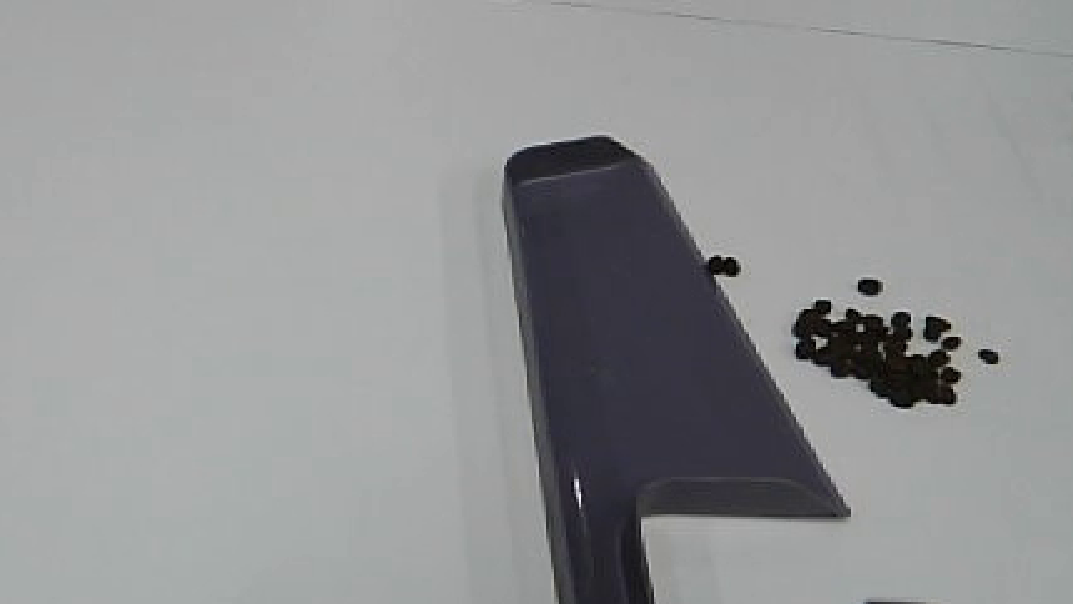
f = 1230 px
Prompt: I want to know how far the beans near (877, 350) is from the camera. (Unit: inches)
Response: I'd estimate 19.2 in.

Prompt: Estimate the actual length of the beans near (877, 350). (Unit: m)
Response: I make the beans near (877, 350) about 0.063 m.

